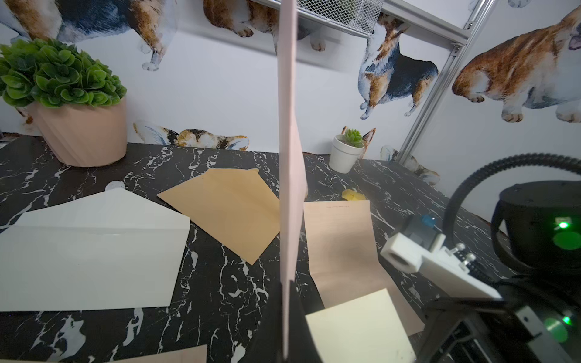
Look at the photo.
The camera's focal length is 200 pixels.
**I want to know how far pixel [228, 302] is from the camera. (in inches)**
10.0

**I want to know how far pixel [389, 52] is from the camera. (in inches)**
23.9

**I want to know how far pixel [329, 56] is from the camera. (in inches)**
22.0

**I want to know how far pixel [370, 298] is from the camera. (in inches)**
7.6

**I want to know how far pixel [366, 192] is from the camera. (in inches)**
22.4

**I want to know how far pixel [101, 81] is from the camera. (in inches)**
12.8

